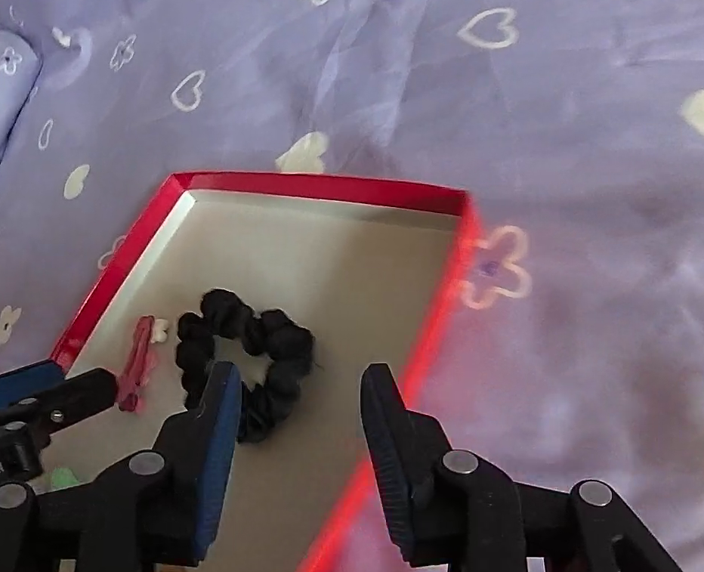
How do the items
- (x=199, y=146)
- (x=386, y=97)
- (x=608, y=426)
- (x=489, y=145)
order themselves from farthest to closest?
(x=199, y=146) > (x=386, y=97) > (x=489, y=145) > (x=608, y=426)

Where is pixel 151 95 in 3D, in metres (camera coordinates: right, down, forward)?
(-0.179, -0.172, 0.368)

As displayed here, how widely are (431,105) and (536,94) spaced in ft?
0.199

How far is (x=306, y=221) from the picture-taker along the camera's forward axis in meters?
0.250

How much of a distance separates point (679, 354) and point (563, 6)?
20.9 cm

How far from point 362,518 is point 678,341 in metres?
0.134

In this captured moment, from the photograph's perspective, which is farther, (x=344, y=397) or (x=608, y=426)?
(x=344, y=397)

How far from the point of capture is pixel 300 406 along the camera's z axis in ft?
0.642

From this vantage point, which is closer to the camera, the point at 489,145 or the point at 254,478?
the point at 254,478

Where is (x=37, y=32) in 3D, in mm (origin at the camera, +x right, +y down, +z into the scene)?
(-411, -336, 445)

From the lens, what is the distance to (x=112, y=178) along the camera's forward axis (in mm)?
352

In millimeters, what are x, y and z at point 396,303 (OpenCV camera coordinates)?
(19, 8, 202)

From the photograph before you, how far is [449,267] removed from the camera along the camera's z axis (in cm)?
17.3

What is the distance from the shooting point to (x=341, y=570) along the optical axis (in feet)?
0.487

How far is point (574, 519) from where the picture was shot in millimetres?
70

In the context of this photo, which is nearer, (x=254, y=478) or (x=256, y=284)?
(x=254, y=478)

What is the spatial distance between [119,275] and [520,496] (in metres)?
0.273

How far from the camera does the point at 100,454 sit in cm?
21.9

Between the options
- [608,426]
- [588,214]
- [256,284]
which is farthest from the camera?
[256,284]

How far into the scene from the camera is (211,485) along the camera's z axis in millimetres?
81

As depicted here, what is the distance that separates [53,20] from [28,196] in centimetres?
23.3

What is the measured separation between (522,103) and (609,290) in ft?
0.362

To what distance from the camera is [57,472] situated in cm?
20.5
